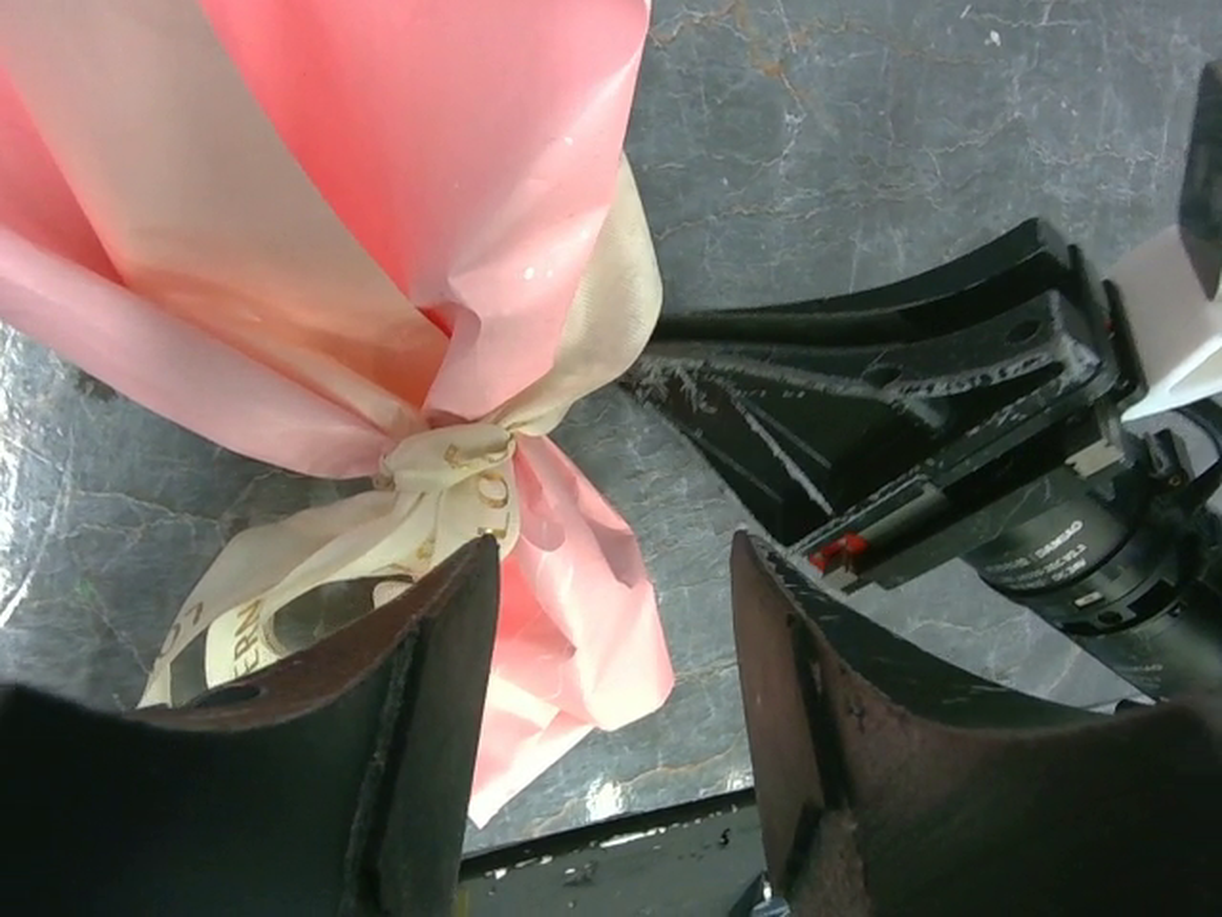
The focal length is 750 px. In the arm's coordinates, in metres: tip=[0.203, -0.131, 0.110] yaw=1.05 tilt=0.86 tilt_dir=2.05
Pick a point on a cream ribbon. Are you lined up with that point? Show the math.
Cream ribbon: at (451, 495)
Spot straight below the gripper: (528, 513)
Error right in the image ≈ -0.021 m
Error up in the image ≈ 0.008 m
Image right, in the arm's axes = (cos(yaw), sin(yaw)) = (cos(1.05), sin(1.05)) = (0.498, 0.867)
Image up, in the arm's axes = (-sin(yaw), cos(yaw)) = (-0.867, 0.498)
Move = error right × image right + error up × image up = -0.021 × (0.498, 0.867) + 0.008 × (-0.867, 0.498) = (-0.017, -0.014) m
Goal = tip + move = (0.203, -0.131) + (-0.017, -0.014) = (0.186, -0.145) m
Distance to move = √((-0.017)² + (-0.014)²) = 0.022 m
Lined up (within 0.02 m)? 0.022 ≥ 0.02, so no
